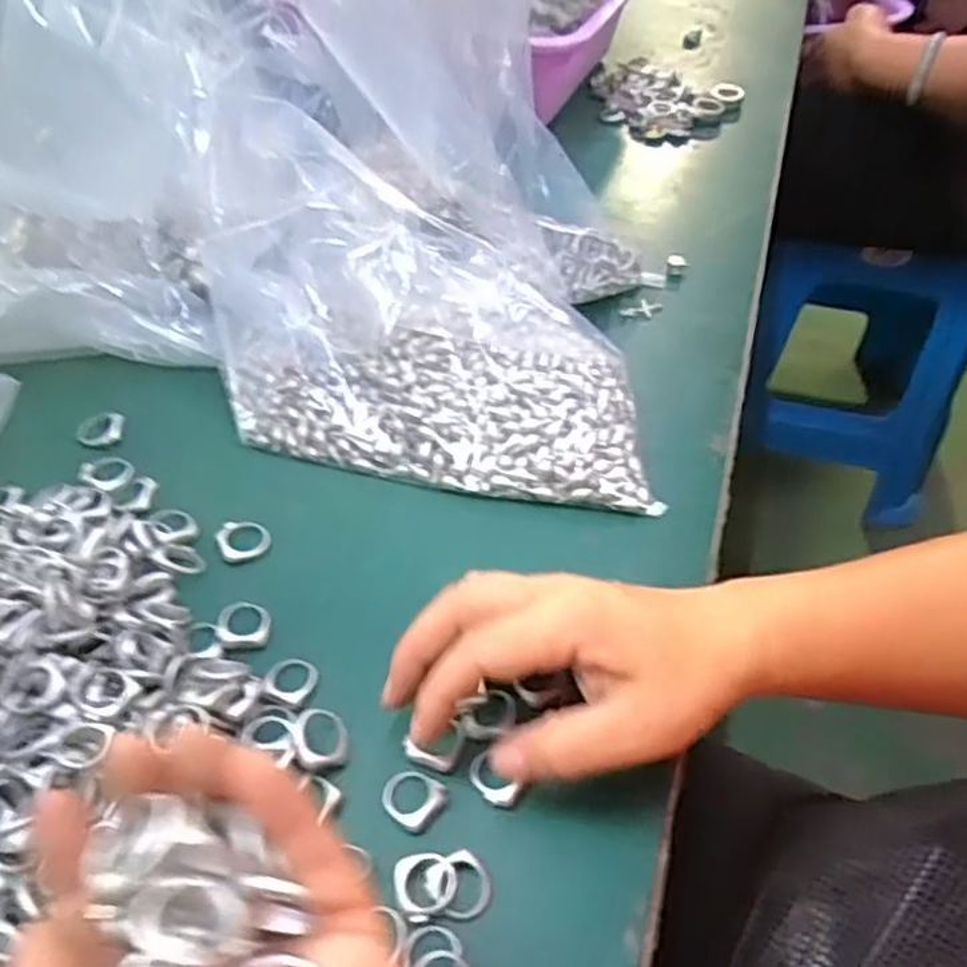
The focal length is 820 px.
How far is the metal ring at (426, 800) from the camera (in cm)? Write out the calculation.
Edge pixels: (388, 780), (436, 817)
Physical size: about 2.3 cm
Apparent size = sqrt((436 - 388)^2 + (817 - 780)^2) = 61 px
Distance = focal length * physical size / apparent size = 820 * 2.3 / 61 = 30.9 cm
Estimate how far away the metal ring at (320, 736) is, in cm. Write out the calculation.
Edge pixels: (319, 708), (319, 772)
Physical size: about 2.6 cm
Apparent size = 772 - 708 = 64 px
Distance = focal length * physical size / apparent size = 820 * 2.6 / 64 = 33.3 cm
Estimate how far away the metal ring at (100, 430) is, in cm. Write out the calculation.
Edge pixels: (76, 431), (124, 431)
Physical size: about 2.6 cm
Apparent size = 124 - 76 = 48 px
Distance = focal length * physical size / apparent size = 820 * 2.6 / 48 = 44.4 cm
